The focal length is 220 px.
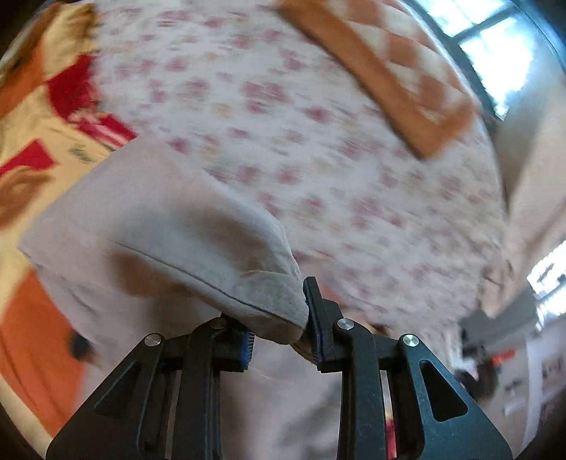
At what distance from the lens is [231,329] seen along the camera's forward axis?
0.255ft

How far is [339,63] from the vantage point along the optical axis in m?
0.252

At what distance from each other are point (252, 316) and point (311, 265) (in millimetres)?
277

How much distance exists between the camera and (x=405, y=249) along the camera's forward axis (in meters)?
0.394

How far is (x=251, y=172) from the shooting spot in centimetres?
29.6

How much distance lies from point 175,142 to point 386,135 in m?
0.327

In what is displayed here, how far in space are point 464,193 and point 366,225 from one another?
0.265 m

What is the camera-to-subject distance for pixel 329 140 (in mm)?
302

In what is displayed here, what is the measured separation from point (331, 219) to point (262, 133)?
0.549 feet

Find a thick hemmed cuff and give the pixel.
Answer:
[261,293]

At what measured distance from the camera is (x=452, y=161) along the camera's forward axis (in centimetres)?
31.3

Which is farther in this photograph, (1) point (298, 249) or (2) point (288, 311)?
(1) point (298, 249)

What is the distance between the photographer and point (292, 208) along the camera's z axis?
32.1 cm

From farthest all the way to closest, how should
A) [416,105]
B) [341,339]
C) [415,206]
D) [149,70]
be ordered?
[415,206]
[416,105]
[149,70]
[341,339]

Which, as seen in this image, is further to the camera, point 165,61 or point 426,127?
point 426,127

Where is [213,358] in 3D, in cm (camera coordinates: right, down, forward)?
(-2.2, 4.2, 6.1)

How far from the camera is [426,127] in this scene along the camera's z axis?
278 millimetres

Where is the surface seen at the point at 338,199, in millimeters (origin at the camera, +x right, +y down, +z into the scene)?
(91, -51, 330)
